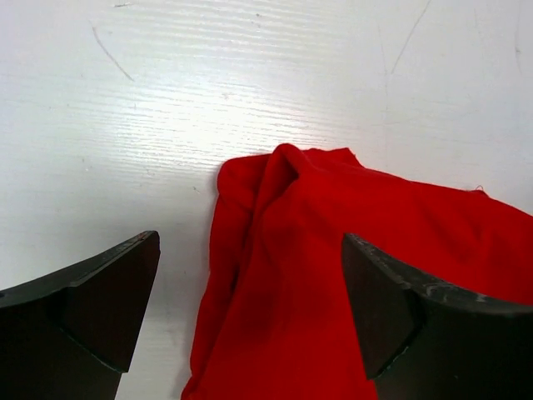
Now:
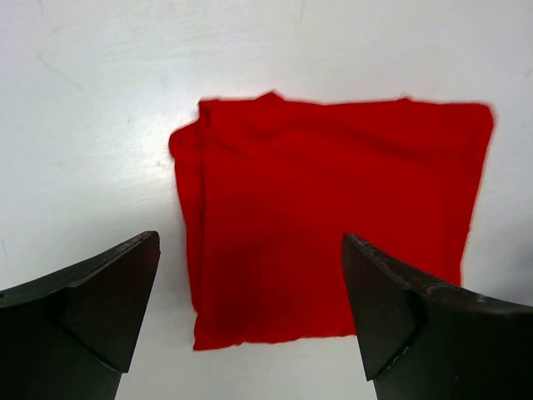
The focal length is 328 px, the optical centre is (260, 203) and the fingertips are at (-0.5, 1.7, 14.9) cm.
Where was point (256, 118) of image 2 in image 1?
[323, 172]
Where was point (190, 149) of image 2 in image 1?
[242, 186]
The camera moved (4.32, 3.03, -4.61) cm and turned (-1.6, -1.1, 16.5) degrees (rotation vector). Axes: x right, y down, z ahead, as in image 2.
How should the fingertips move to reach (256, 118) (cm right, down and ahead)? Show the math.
In image 1: (323, 172)
Lens distortion: small
With the camera's turn undone = (323, 172) rotated by (1.6, 1.1, -16.5) degrees = (317, 145)
Shift in x = 317 - 256 = 61 px
Pixels from centre = 317 - 260 = 57 px
Depth = (focal length * move right - pixels from centre * move ahead) / shift = (328 * 4.32 - 57 * (-4.61)) / 61 = (1416.96 - (-262.77)) / 61 = 1679.73 / 61 = 27.5 cm
Right of the camera = (x - centre x) * depth / focal length = (256 - 260) * 27.5 / 328 = -0.3 cm
Down from the camera = (y - centre y) * depth / focal length = (118 - 203) * 27.5 / 328 = -7.1 cm
From the fingertips = (right, down, depth) - fingertips = (-0.3, -7.1, 27.5) - (-0.5, 1.7, 14.9) = (0.2, -8.8, 12.6) cm
Is that point where the fingertips would close? no
